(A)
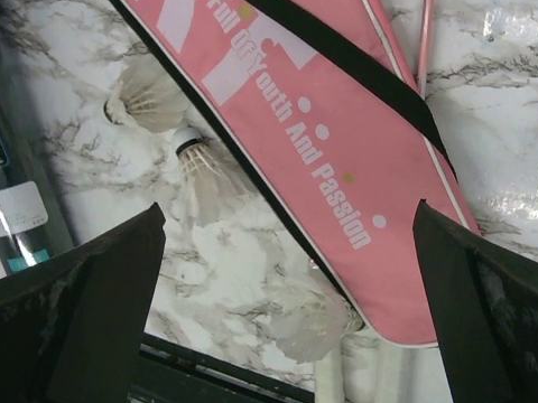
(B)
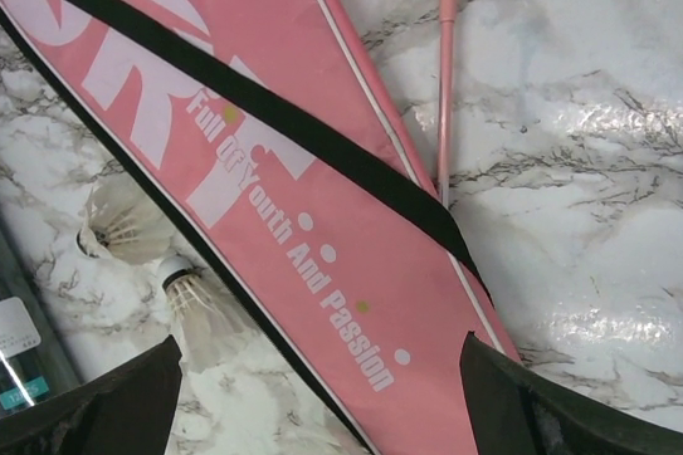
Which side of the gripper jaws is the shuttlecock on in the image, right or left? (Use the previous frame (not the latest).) Left.
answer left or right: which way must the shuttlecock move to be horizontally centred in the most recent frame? Right.
